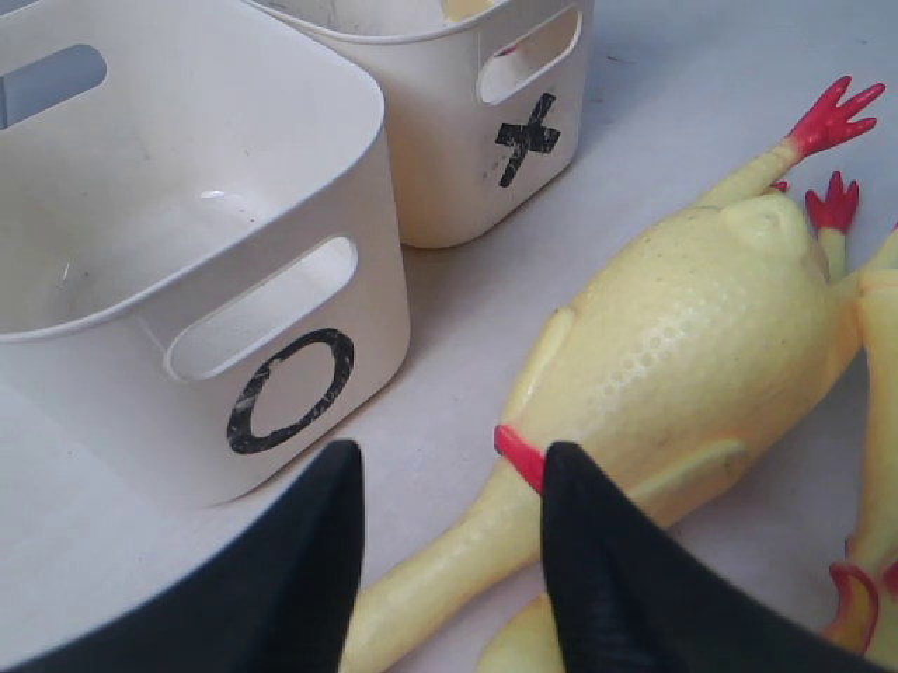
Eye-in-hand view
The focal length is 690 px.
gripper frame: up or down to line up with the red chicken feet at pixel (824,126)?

up

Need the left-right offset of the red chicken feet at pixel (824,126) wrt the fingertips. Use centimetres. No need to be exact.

16 cm right

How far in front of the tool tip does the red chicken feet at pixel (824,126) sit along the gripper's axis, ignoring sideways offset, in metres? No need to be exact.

0.21 m

